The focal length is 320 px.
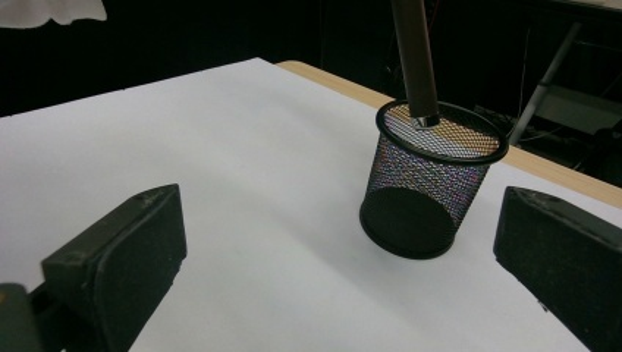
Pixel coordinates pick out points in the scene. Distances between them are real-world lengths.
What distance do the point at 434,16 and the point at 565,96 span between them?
0.80m

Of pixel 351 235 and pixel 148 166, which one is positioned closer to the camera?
pixel 351 235

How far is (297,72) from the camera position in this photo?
1.964ft

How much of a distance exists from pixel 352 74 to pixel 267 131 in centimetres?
141.2

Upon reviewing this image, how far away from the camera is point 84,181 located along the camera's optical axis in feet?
0.96

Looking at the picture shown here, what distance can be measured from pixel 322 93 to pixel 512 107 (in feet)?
5.28

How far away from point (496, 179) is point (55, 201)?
1.403 feet

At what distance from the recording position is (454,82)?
1.51 m

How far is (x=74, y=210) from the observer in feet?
0.87

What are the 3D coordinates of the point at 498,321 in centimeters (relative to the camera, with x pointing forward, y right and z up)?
(21.3, 12.7, -9.9)

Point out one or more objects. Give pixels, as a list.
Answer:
- mesh cup [432,182]

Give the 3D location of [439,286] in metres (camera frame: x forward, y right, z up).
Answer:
(0.232, 0.094, -0.081)

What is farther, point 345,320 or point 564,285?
point 345,320

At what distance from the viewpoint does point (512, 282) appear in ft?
0.79

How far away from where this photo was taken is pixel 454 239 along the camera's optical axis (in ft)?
0.87

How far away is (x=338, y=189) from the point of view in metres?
0.31

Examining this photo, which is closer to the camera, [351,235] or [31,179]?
[351,235]

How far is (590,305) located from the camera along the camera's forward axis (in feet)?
0.20
